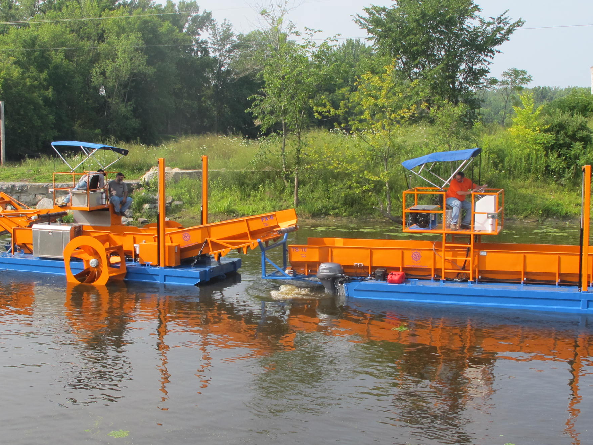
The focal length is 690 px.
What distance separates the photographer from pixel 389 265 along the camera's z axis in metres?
14.6

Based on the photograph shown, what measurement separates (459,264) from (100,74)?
59249 mm

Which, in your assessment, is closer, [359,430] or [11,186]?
[359,430]

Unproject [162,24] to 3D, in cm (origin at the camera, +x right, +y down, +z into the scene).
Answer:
(-1433, -2106, 7425)

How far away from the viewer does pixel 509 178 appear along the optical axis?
28.7m

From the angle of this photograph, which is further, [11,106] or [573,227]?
[11,106]

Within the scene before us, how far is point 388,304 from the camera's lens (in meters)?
14.1

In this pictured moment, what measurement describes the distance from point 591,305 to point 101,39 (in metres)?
65.6

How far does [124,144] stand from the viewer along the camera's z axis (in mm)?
49395

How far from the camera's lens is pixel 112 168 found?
96.5ft

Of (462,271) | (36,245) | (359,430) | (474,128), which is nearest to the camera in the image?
(359,430)

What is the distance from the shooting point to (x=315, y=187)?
1074 inches

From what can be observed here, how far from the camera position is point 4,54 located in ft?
196

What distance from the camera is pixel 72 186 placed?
17187 mm

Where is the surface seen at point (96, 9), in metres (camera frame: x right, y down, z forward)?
(-20.32, -21.53, 70.37)

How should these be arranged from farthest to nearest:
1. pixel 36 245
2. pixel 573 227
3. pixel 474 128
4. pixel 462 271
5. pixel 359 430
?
pixel 474 128 > pixel 573 227 > pixel 36 245 > pixel 462 271 > pixel 359 430

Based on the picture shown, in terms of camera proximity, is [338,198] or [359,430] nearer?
[359,430]

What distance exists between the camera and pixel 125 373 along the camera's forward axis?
32.0 feet

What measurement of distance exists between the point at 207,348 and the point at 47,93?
55.3 meters

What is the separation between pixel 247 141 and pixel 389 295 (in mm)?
18798

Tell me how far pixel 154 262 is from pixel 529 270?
317 inches

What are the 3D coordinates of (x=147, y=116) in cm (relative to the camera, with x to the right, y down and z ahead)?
(-1532, -1091, 7133)

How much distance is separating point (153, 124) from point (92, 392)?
213ft
